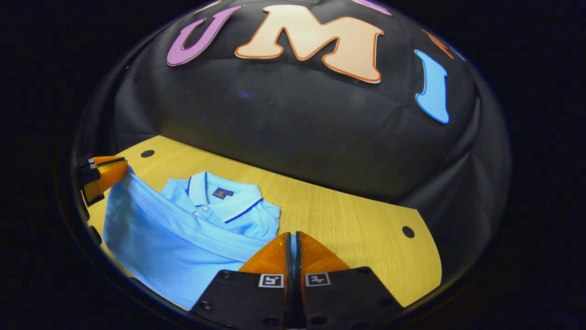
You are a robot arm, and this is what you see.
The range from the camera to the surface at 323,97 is 11.5 inches.
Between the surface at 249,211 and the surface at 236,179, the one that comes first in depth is the surface at 249,211.
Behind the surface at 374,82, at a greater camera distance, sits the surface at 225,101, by 2.6 inches.
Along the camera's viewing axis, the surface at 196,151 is 16.1 inches out.
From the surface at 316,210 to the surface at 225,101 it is 14.9 inches.
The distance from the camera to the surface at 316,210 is 12.3 inches.
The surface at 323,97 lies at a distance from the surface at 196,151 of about 16.8 inches.
